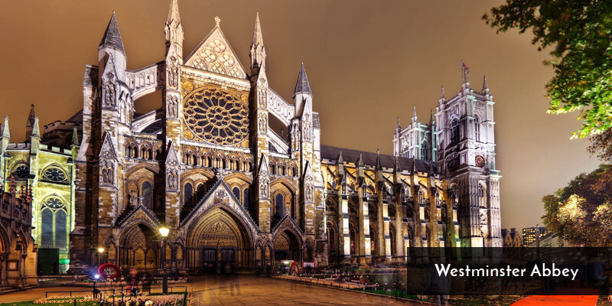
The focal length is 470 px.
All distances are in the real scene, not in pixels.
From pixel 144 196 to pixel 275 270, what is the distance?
11662mm

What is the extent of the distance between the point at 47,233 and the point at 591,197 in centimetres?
3995

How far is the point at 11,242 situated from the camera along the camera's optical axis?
22188 mm

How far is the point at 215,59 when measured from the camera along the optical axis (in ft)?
135

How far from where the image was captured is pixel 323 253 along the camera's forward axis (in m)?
41.1

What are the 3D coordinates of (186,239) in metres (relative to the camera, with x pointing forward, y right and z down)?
(34.94, -8.97, 6.45)

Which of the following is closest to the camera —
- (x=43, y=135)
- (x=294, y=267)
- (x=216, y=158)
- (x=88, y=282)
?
(x=88, y=282)

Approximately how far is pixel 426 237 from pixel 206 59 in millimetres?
34404

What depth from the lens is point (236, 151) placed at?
39.9 m

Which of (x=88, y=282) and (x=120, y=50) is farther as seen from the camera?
(x=120, y=50)

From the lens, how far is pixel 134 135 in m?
35.4

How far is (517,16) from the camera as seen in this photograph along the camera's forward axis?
8.95 metres

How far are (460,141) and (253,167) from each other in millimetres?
40176

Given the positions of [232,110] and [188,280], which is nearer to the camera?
[188,280]

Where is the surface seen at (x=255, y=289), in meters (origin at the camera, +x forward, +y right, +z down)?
(22.62, -2.47, 6.63)

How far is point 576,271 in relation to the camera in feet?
61.8

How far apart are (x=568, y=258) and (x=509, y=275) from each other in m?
4.97

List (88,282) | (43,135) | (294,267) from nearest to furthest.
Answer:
1. (88,282)
2. (294,267)
3. (43,135)

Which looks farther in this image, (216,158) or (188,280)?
(216,158)

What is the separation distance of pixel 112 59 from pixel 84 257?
1438cm

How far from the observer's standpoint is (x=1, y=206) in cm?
2072

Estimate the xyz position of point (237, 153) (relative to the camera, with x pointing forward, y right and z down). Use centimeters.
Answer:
(3997, -587, 3)

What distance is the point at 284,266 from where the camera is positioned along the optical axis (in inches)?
1400
